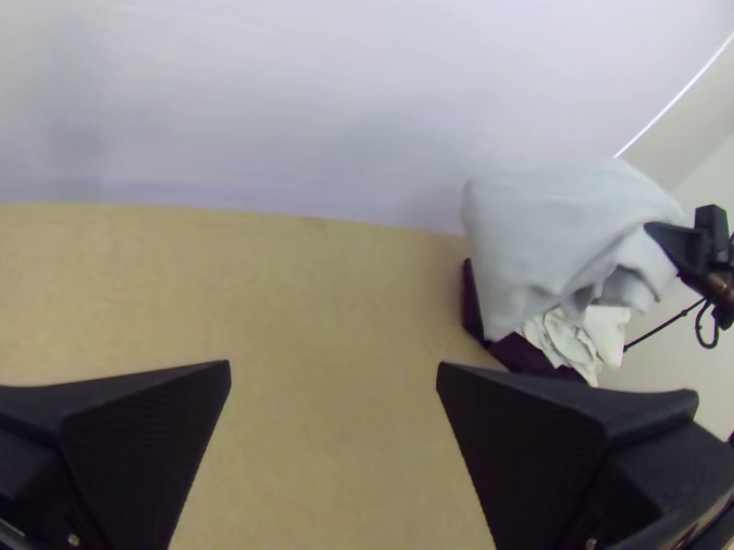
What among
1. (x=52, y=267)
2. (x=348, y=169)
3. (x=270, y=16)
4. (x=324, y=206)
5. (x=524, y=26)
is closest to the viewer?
(x=52, y=267)

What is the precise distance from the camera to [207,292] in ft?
1.260

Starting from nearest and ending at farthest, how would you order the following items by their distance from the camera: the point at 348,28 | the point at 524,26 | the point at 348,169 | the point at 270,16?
the point at 270,16, the point at 348,28, the point at 524,26, the point at 348,169

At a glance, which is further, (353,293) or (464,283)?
(464,283)

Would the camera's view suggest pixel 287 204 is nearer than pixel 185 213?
No

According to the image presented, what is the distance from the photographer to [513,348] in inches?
21.99

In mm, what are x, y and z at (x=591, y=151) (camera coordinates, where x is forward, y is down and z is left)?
(829, -359, -665)

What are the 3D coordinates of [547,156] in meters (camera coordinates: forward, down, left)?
(0.797, -0.308, -0.479)

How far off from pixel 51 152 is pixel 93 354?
344 millimetres

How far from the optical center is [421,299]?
0.585 meters

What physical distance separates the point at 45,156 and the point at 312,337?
0.501 meters

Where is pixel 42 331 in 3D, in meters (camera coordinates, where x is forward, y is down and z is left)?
(0.243, 0.058, 0.332)

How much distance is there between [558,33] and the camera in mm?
458

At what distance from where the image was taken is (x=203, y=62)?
360 mm

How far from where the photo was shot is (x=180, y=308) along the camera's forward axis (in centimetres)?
35.5

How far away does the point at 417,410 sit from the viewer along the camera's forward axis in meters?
0.461

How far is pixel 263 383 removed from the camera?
0.366 metres

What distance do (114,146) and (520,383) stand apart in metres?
0.568

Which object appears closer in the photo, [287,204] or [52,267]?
[52,267]

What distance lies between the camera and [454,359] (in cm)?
55.7

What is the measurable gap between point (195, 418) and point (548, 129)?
879 mm

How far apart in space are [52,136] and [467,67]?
0.667m

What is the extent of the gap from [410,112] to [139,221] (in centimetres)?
46.3
